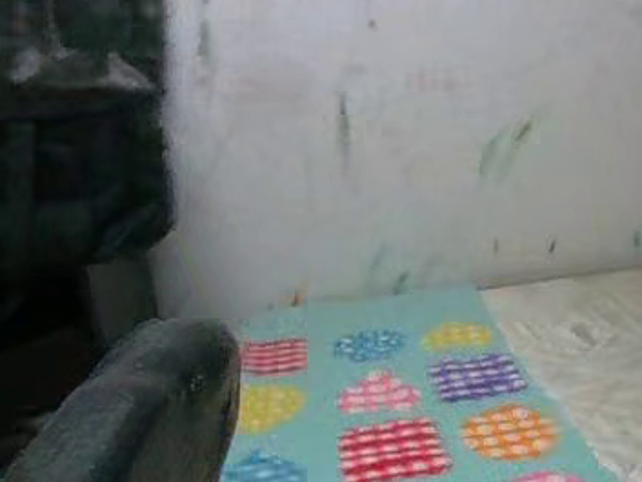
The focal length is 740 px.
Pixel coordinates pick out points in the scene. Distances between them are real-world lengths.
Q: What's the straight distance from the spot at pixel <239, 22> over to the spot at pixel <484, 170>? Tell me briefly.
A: Estimated: 495 millimetres.
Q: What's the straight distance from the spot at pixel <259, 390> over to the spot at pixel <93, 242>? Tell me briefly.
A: Estimated: 297 millimetres.
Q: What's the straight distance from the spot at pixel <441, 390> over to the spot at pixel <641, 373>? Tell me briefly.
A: Estimated: 282 millimetres.
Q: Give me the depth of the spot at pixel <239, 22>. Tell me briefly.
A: Looks like 1300 millimetres.
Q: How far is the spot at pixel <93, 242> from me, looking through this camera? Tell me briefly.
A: Roughly 982 millimetres from the viewpoint.
